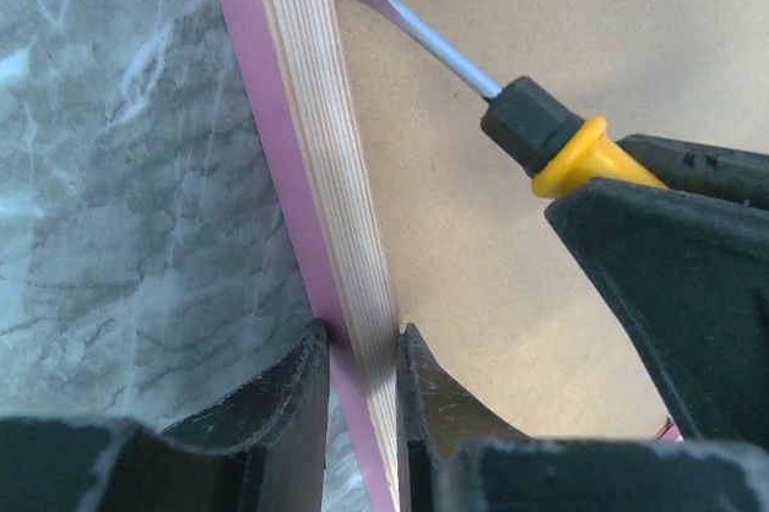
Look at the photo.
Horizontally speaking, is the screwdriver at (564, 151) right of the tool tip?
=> Yes
